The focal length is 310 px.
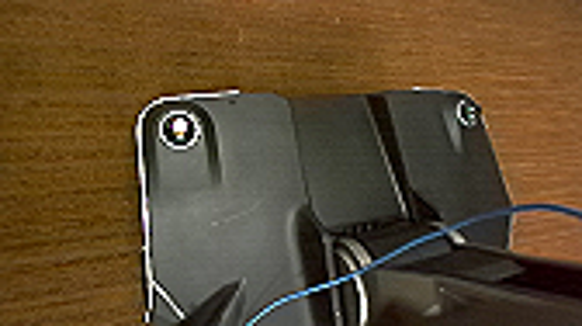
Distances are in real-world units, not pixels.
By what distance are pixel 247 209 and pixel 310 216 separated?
0.298 feet

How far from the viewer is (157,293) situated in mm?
398

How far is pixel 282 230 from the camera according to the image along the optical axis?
0.45 metres

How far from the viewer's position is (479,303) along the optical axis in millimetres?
228

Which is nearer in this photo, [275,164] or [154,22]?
[275,164]

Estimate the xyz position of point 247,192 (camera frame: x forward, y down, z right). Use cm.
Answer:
(45.6, 4.2, -6.2)

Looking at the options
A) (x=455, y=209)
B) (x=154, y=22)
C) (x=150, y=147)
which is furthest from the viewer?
(x=154, y=22)

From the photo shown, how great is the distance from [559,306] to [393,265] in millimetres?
172

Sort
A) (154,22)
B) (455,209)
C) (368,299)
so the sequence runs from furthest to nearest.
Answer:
(154,22)
(455,209)
(368,299)

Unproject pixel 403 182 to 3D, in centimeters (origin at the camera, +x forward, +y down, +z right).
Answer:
(55.5, 3.3, 19.9)

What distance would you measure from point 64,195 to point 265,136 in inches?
12.88

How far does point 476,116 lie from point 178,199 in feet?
1.90

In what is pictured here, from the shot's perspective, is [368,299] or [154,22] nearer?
[368,299]

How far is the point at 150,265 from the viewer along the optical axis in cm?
40.2

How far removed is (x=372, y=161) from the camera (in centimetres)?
57.5

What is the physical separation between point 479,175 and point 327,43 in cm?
44.7

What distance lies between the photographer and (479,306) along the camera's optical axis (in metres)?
0.22

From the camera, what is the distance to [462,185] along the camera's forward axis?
588 mm

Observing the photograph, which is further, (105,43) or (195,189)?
(105,43)

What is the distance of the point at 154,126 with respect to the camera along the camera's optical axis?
17.12 inches

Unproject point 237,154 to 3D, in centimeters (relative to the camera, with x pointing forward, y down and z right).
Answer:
(46.6, -1.3, -7.9)

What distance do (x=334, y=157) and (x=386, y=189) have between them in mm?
110

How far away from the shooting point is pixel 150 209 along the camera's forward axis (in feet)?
1.37
